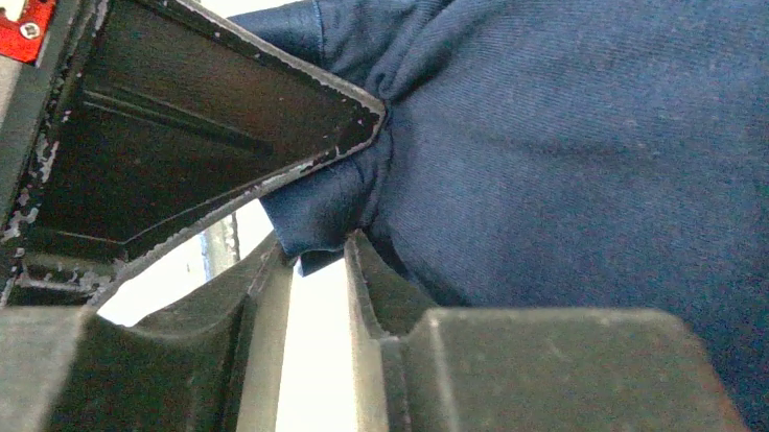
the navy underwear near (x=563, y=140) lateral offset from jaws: Right by 0.049 metres.
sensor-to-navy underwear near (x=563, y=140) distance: 0.085 metres.
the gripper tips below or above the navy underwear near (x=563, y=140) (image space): Below.
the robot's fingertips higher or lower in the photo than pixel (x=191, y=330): Higher.
